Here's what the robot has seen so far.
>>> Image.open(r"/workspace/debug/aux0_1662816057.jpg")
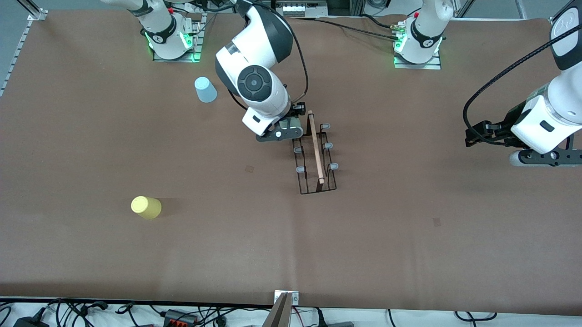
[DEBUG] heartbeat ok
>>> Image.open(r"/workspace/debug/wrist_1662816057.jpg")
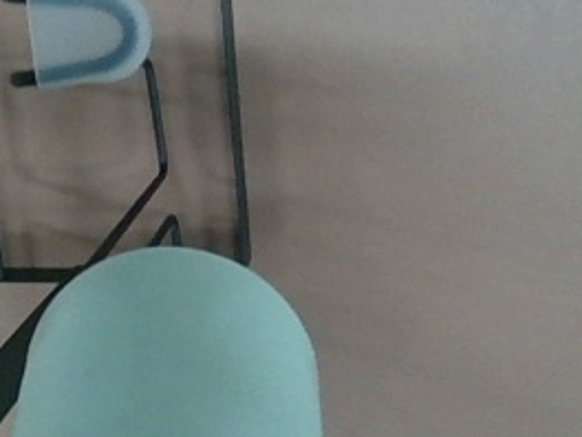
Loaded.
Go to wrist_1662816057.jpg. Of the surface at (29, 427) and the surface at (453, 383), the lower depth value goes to the surface at (29, 427).
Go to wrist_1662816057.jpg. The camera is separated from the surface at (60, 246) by 13.9 inches.
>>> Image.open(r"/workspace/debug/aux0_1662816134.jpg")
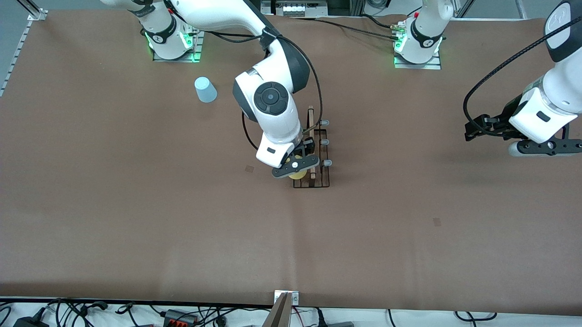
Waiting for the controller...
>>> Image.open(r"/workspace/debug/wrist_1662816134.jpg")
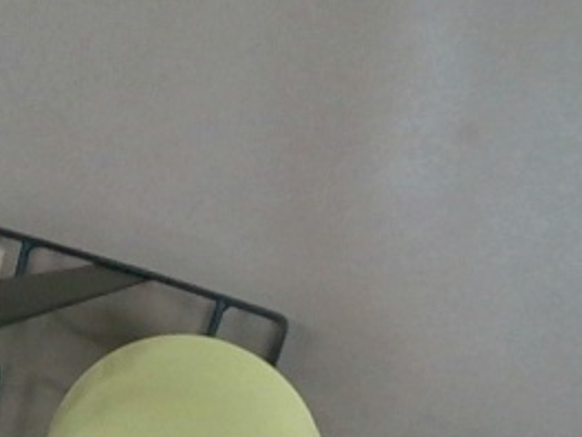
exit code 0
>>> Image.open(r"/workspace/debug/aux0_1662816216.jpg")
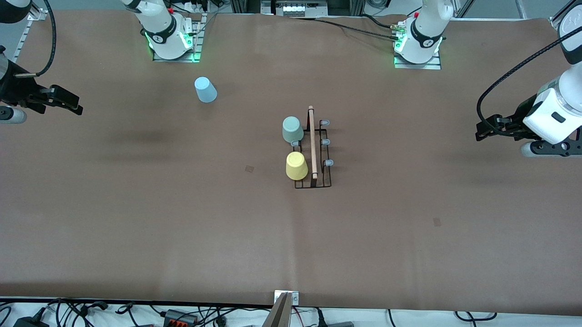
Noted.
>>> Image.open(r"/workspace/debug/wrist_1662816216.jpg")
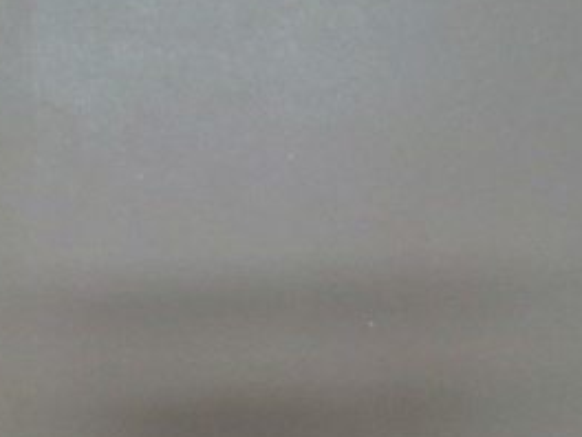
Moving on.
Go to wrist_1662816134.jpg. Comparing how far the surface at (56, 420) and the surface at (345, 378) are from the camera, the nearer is the surface at (56, 420).
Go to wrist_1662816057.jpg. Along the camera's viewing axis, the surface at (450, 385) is 14.0 inches out.
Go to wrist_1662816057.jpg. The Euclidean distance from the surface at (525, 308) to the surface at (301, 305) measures 3.5 inches.
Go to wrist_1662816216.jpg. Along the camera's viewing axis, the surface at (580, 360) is 22.2 inches out.
